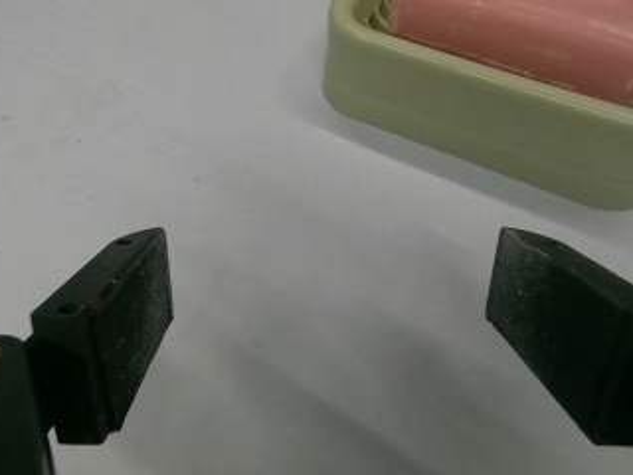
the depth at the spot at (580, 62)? 12.2 cm
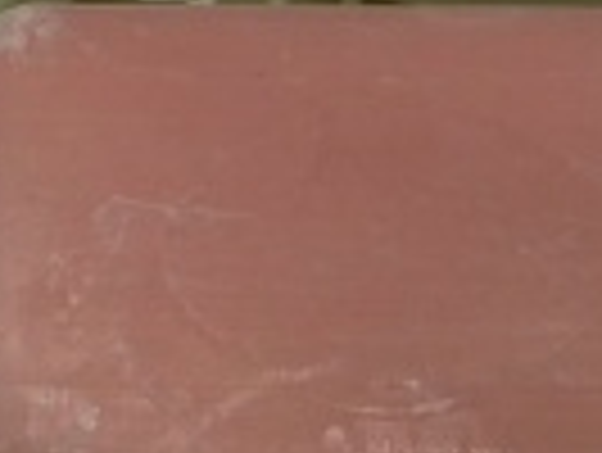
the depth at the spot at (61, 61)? 8.2 cm
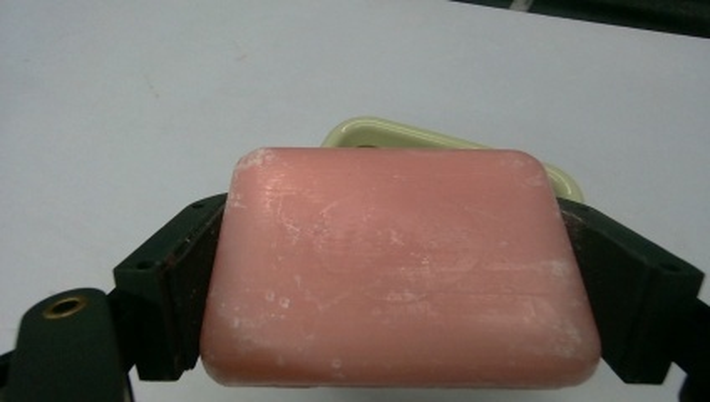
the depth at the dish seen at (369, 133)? 19.1 cm
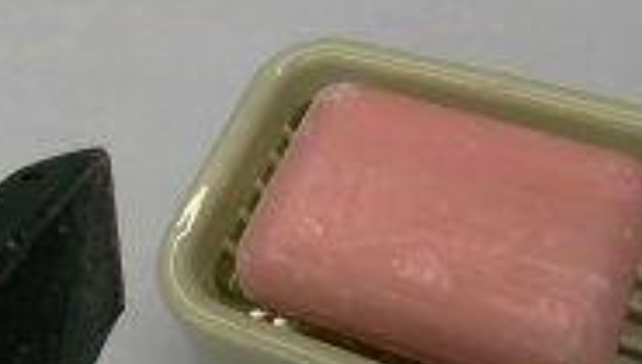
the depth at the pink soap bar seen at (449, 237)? 14.7 cm
